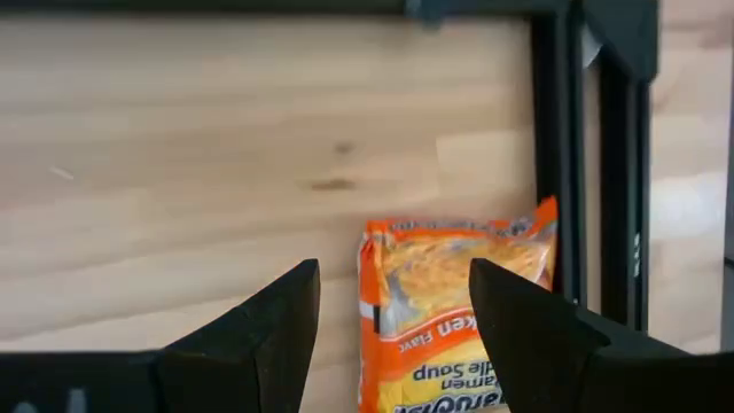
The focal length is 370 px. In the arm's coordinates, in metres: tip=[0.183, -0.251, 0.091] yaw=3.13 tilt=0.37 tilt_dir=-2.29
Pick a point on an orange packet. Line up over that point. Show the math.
Orange packet: pixel (457, 309)
Going straight down, the gripper lands at: (338, 227)
Offset right in the picture ≈ 0.056 m
Offset up in the picture ≈ -0.040 m
Picture right, in the arm's axes = (cos(yaw), sin(yaw)) = (cos(3.13), sin(3.13)) = (-1.000, 0.012)
Picture up, in the arm's axes = (-sin(yaw), cos(yaw)) = (-0.012, -1.000)
Move = offset right × picture right + offset up × picture up = 0.056 × (-1.000, 0.012) + (-0.040) × (-0.012, -1.000) = (-0.056, 0.041) m
Goal = tip + move = (0.183, -0.251) + (-0.056, 0.041) = (0.127, -0.210) m
Length of the move = √((-0.056)² + 0.041²) = 0.069 m
Already lined up (within 0.02 m)? 0.069 ≥ 0.02, so no
